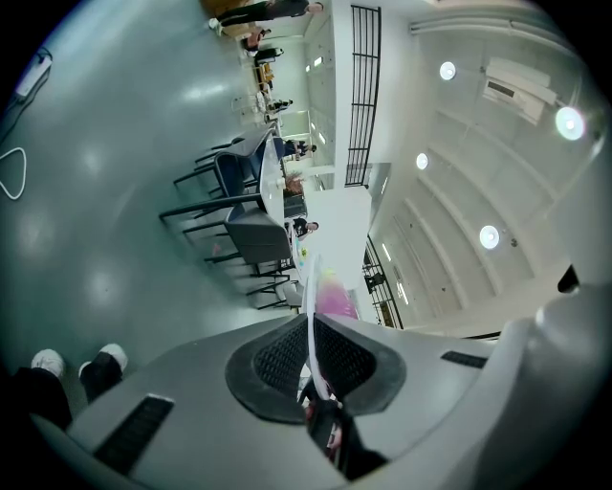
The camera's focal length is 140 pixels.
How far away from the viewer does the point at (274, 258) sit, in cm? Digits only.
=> 106
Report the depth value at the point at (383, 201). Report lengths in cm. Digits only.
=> 665
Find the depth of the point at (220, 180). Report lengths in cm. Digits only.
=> 88
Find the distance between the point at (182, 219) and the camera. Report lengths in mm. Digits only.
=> 929
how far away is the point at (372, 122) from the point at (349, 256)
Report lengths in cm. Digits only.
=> 453
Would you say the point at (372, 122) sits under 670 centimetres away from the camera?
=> Yes.
